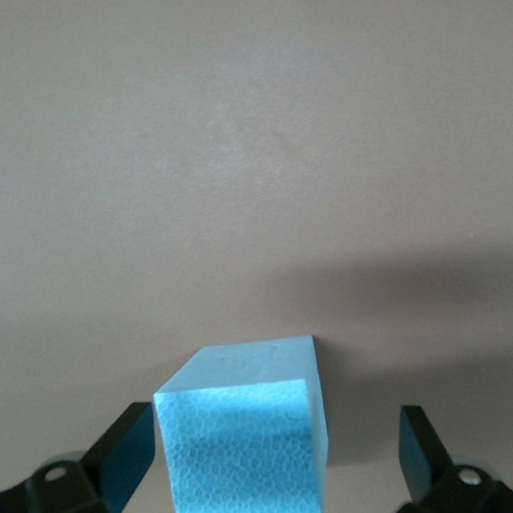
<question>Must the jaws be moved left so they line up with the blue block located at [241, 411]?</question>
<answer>Yes</answer>
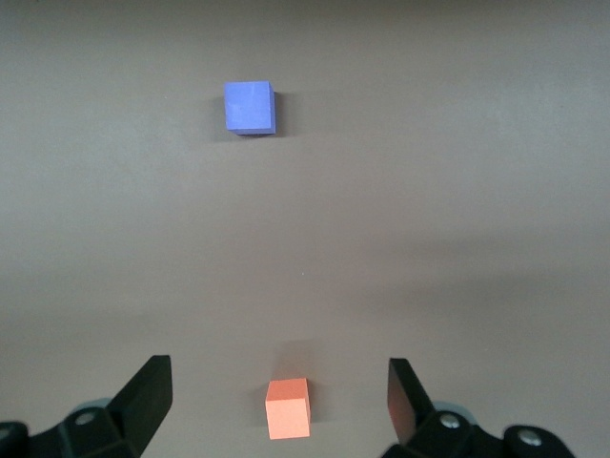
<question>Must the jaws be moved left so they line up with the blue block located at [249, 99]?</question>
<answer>Yes</answer>
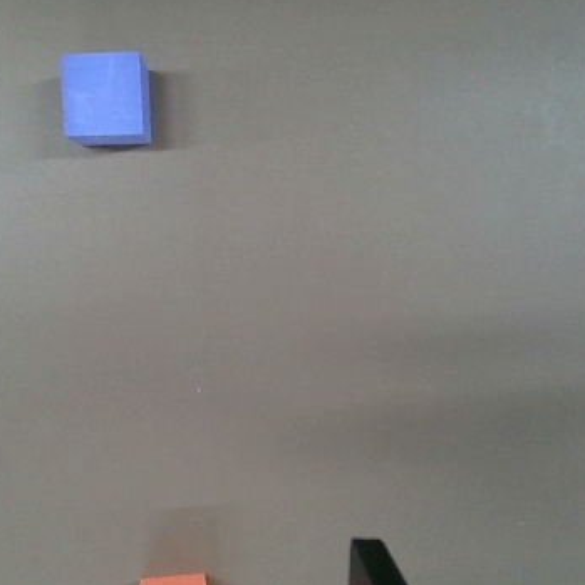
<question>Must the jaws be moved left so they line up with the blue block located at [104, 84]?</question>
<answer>Yes</answer>
